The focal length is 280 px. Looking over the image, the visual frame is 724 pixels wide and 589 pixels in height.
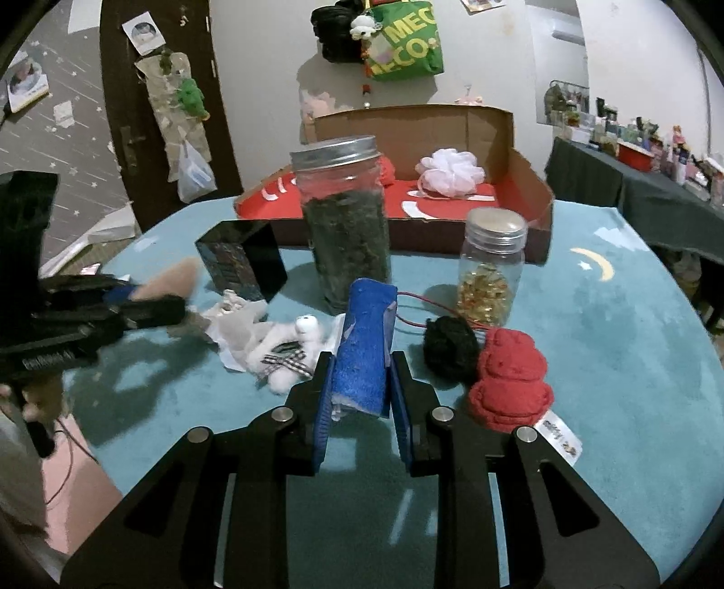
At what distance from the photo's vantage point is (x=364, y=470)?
0.12m

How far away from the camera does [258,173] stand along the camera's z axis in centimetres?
156.3

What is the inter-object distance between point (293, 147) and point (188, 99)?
0.68 m

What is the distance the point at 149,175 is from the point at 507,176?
141.9 cm

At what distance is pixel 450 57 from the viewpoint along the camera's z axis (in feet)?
2.83

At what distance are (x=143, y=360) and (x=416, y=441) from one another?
0.25m

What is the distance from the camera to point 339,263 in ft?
0.59

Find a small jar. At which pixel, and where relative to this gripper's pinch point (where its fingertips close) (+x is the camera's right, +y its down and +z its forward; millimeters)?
[493, 267], offset (78, -49, 22)

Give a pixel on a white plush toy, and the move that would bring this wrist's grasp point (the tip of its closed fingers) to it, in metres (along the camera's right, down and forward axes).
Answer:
(290, 349), offset (-0.046, 0.002, 0.046)

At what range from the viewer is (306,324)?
0.601 feet

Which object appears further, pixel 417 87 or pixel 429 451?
pixel 417 87

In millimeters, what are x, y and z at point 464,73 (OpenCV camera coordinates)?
(466, -953, 892)

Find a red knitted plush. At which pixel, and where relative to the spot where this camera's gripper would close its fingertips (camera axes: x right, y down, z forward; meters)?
(509,381), offset (0.072, 0.008, -0.012)

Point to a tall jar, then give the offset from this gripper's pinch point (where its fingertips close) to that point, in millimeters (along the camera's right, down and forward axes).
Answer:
(344, 218), offset (-10, -78, 31)

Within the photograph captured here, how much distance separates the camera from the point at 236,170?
156.7 cm

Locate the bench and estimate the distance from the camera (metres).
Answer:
(588, 345), 0.147 metres

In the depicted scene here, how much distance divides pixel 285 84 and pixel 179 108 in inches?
23.01

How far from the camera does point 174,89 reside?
91.8cm

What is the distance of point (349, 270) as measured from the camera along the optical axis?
0.18 metres

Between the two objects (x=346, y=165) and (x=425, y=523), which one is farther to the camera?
(x=346, y=165)

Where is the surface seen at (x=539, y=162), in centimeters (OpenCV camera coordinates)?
(85.2, -59.7, 101.8)

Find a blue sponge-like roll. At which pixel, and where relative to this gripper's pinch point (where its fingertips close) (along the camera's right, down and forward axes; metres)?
(365, 345), offset (0.002, -0.014, -0.017)

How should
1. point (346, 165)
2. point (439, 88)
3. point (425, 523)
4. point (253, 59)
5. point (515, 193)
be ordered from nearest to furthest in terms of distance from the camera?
point (425, 523)
point (346, 165)
point (515, 193)
point (439, 88)
point (253, 59)
